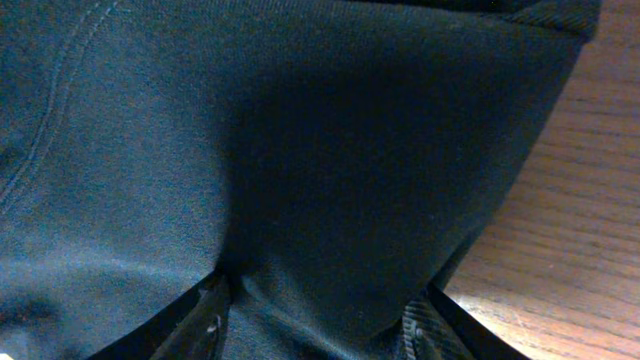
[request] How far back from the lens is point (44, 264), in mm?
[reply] Point (44, 264) sits about 113 mm away.
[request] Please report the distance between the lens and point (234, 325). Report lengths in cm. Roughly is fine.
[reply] Point (234, 325) sits about 10 cm away.
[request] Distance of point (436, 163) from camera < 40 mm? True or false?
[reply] false
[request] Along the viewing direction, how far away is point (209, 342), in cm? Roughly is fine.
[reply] I'd say 8 cm.
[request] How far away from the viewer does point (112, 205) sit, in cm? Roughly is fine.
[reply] About 10 cm.
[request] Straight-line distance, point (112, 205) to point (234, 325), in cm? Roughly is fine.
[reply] Just about 5 cm.
